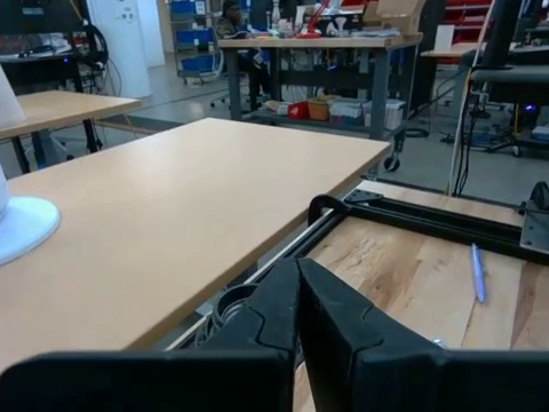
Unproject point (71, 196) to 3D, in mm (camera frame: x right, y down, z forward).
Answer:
(-449, -21, 801)

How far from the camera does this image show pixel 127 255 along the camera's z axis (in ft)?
1.94

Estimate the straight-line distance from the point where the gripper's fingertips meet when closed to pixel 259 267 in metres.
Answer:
0.50

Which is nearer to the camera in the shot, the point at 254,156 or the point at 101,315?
the point at 101,315

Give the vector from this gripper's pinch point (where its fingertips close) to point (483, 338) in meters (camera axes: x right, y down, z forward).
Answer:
(0.238, 0.135, 0.329)

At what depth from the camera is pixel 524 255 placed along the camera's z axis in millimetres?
575

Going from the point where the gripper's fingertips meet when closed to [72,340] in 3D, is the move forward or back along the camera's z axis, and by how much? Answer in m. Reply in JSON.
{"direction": "forward", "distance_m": 0.322}

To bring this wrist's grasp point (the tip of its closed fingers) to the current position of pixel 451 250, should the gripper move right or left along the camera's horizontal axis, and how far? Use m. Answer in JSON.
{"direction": "right", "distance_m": 0.277}

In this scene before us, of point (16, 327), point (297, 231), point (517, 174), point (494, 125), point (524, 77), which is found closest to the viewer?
point (16, 327)

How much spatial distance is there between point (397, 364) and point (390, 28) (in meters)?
2.85

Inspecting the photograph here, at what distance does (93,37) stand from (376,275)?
7.966 feet

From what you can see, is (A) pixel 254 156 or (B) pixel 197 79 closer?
(A) pixel 254 156

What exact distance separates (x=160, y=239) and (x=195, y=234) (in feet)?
0.20

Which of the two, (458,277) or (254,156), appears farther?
(254,156)

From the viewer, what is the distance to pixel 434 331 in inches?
17.64

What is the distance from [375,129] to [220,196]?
205.1 centimetres

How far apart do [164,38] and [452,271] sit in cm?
564.3

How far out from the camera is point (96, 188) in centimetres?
83.7

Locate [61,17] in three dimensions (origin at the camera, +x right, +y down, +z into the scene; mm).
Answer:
(-1271, -1119, 2151)

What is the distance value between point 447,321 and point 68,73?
101.09 inches

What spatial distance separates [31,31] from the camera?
6.868 ft

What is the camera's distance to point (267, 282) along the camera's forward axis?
0.09m

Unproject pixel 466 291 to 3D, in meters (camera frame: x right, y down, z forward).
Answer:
(0.262, 0.117, 0.512)

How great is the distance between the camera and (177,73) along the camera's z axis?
5.32 metres

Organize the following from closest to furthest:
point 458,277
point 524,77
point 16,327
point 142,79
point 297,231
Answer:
point 16,327
point 458,277
point 297,231
point 524,77
point 142,79

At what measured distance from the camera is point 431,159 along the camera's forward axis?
3.18 m

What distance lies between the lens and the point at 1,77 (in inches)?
49.55
